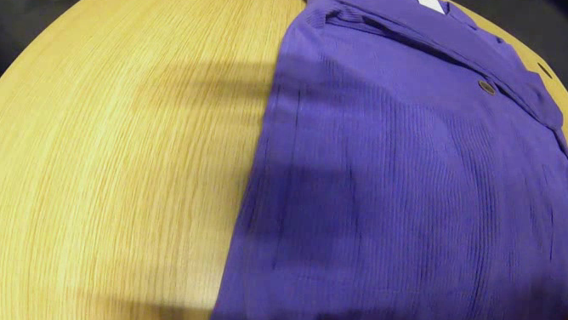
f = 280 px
Seen from the camera, the point at (349, 201) lies at a depth of 16.2 cm.
Seen from the camera, the point at (421, 271) lies at a depth of 14.4 cm.
Seen from the camera, the point at (303, 196) lies at a depth of 16.2 cm.
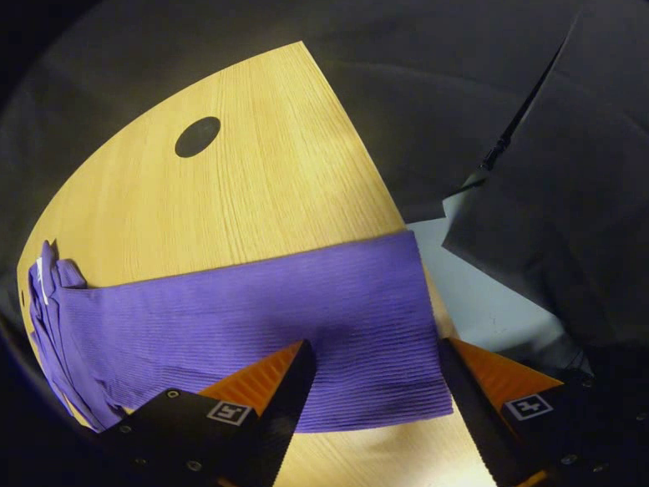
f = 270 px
Seen from the camera, the point at (327, 339) lies at a depth of 14.5 cm.
Seen from the camera, the point at (432, 119) lies at a depth of 38.2 cm.
Seen from the camera, the point at (176, 148) lies at a depth of 22.2 cm.
